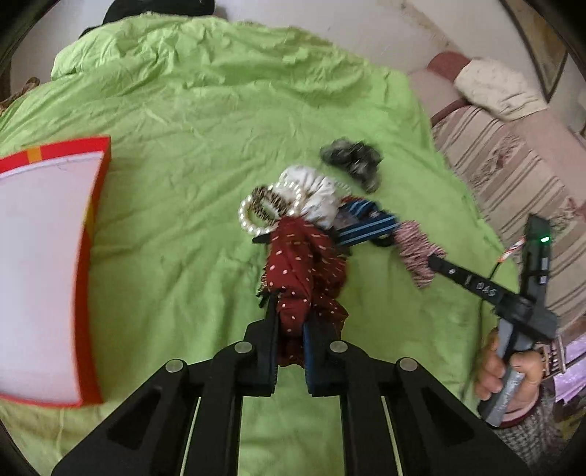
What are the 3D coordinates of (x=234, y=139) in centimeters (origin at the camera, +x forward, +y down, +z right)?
(28.5, -14.7, -7.9)

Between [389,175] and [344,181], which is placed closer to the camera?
[344,181]

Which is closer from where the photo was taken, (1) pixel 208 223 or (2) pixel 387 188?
(1) pixel 208 223

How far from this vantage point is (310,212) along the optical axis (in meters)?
0.192

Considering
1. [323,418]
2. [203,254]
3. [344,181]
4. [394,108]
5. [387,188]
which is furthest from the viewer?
[394,108]

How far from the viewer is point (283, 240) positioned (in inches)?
5.50

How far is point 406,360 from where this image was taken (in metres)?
0.068

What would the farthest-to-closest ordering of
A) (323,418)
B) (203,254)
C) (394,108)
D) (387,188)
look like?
(394,108) → (387,188) → (203,254) → (323,418)

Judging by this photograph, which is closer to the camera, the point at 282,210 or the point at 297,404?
the point at 297,404

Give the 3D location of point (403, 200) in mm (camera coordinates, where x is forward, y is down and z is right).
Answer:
(358, -78, 196)

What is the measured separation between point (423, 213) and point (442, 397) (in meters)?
0.382

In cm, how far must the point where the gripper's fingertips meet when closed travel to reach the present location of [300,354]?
3.4

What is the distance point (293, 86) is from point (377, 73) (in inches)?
10.95

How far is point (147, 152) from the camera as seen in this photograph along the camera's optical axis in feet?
0.713

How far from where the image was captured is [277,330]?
0.091m

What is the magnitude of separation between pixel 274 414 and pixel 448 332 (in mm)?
223

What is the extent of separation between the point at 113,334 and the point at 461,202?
710 millimetres

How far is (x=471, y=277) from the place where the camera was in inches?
6.33

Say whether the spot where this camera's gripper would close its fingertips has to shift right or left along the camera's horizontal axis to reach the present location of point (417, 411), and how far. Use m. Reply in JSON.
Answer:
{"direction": "right", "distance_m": 0.036}

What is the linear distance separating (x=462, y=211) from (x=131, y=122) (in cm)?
72.1

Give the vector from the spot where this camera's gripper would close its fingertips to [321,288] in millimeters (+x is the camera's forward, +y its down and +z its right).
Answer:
(7, -8, 18)

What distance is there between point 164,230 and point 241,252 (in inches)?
2.79

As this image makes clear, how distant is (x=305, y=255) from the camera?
133 mm

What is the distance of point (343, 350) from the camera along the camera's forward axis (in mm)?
75

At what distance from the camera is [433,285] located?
0.258 metres

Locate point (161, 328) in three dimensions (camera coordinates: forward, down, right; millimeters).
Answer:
(128, 57, -89)

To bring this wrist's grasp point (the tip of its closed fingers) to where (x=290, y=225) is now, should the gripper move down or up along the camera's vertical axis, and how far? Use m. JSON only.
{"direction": "up", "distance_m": 0.048}
